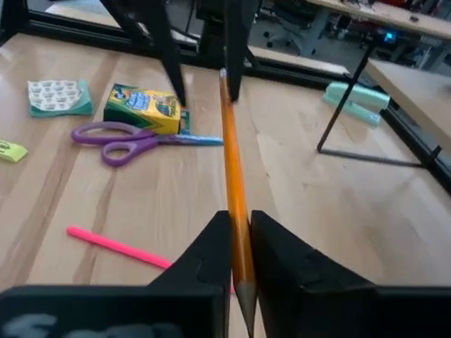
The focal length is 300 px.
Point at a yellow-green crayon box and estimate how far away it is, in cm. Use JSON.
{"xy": [146, 108], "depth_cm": 40.1}
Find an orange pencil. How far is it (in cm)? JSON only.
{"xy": [243, 275], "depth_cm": 8.8}
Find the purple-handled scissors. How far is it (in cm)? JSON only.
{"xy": [144, 140], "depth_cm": 38.1}
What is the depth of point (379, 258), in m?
0.33
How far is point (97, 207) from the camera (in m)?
0.30
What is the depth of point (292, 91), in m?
0.61
